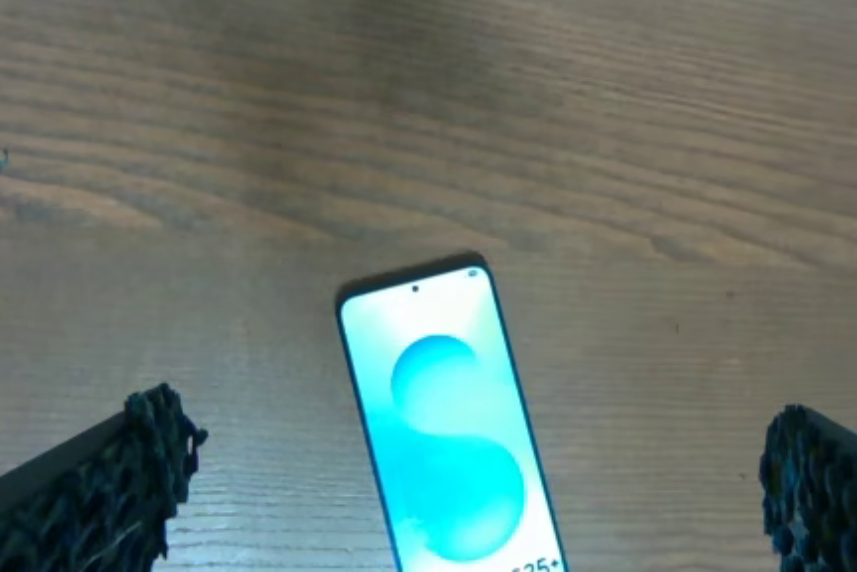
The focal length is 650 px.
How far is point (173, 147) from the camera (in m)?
0.29
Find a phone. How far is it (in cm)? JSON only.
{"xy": [469, 519], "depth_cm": 29.0}
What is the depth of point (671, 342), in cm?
34.0
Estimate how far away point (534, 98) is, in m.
0.34
